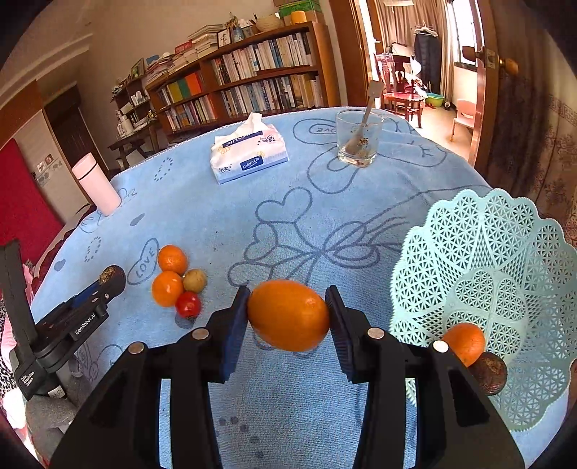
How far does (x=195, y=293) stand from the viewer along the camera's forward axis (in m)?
0.215

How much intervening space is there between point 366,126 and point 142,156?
3245 mm

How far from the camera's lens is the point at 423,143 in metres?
0.311

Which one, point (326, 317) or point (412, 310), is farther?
point (412, 310)

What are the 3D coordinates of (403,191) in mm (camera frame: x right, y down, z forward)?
(153, -58, 254)

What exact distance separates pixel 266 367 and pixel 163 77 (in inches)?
78.93

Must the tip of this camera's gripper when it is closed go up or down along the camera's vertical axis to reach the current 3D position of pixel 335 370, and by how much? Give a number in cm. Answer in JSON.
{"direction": "down", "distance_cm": 6.8}

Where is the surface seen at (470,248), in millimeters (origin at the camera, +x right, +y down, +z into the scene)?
(181, 12, 160)

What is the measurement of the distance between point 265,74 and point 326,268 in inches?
50.60

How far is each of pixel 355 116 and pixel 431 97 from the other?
3.988 metres

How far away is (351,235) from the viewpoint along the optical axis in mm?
231

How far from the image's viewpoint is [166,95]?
1.491 m

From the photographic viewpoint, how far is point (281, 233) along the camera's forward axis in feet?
0.826

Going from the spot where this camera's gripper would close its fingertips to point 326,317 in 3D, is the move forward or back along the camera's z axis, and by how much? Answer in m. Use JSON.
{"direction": "back", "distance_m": 0.028}

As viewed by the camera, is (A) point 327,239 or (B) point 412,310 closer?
(B) point 412,310

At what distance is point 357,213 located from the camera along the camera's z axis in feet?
0.820

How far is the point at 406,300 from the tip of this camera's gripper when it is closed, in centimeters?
9.3

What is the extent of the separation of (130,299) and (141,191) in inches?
11.73

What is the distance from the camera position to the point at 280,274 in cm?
21.8

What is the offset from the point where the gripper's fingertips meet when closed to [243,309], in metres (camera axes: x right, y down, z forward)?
(-0.021, -0.001, -0.027)

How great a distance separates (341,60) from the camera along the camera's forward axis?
94.8cm

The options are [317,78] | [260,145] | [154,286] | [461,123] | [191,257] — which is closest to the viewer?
[154,286]

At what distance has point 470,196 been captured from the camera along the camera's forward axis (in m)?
0.151

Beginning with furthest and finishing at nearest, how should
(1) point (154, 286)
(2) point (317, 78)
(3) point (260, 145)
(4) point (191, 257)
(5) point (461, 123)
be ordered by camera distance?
(5) point (461, 123), (2) point (317, 78), (3) point (260, 145), (4) point (191, 257), (1) point (154, 286)

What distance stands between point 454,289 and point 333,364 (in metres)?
0.128

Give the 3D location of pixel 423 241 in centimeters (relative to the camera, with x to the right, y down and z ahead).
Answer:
(11.6, 0.5, 16.1)

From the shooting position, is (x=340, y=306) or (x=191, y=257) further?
(x=191, y=257)
